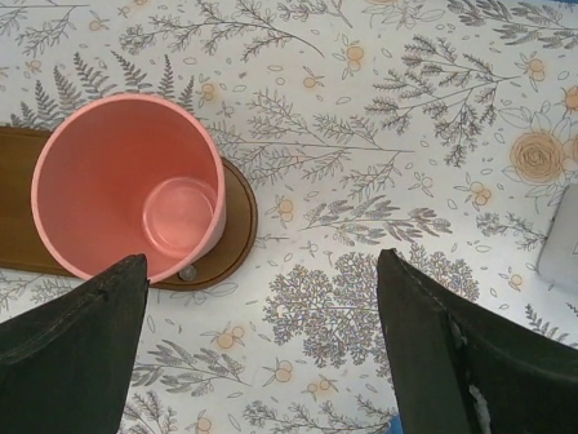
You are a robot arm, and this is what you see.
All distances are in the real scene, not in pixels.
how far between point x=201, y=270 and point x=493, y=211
Around 216 mm, point to point.
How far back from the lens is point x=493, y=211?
The depth is 379 mm.
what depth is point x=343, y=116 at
385 mm, roughly.
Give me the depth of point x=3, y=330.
The depth is 88 mm.
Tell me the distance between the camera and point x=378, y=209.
I'd say 378 mm.
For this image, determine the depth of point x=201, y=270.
Maybe 345 mm.
